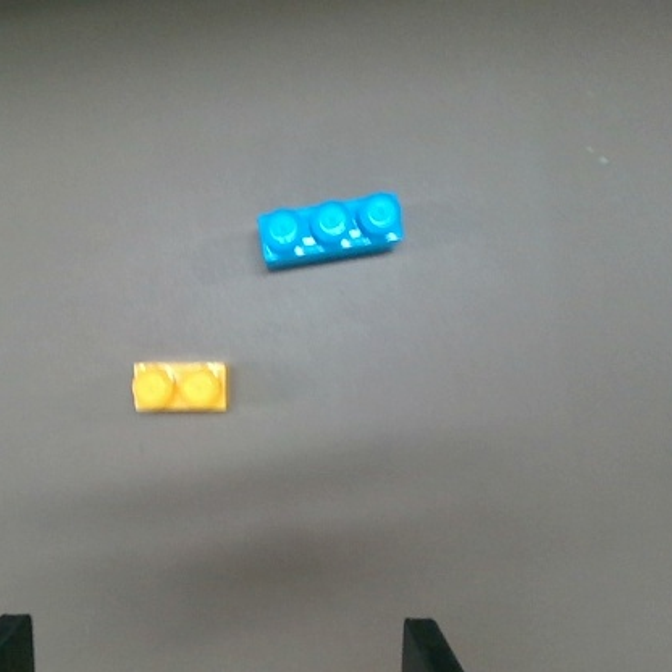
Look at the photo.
Operator: What's the span of the block near (322, 233) along its longest direction, in cm?
Robot: 9.0 cm.
Operator: Camera-to-block near (322, 233) range, in cm?
Robot: 40.2 cm.
